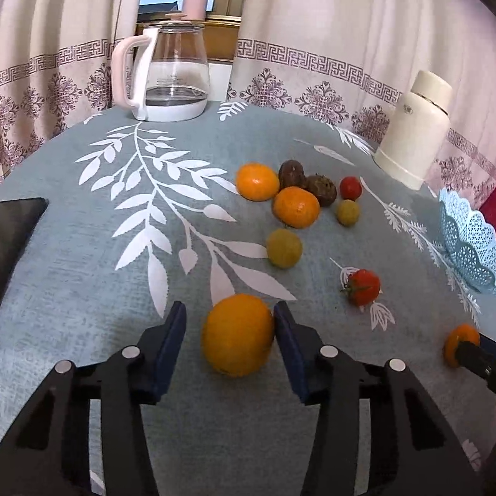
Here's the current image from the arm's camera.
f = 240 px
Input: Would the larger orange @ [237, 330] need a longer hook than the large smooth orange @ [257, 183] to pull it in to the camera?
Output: no
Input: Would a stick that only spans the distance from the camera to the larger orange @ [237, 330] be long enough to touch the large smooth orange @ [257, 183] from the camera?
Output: no
